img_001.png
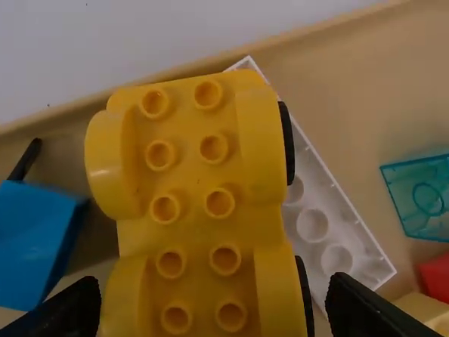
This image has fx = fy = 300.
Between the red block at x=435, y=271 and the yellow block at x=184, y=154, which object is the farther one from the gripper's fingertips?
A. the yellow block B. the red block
B.
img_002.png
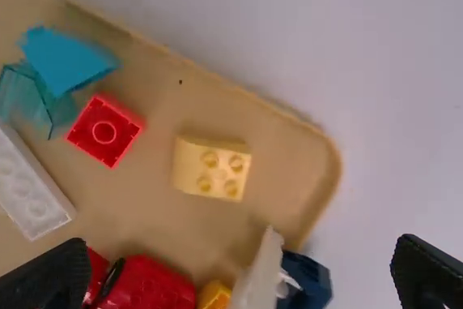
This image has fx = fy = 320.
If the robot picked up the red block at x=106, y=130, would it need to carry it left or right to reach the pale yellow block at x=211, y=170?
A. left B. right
B.
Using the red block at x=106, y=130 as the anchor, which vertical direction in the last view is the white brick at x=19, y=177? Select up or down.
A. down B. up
A.
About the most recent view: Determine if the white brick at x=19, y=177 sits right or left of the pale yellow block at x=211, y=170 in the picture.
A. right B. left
B.
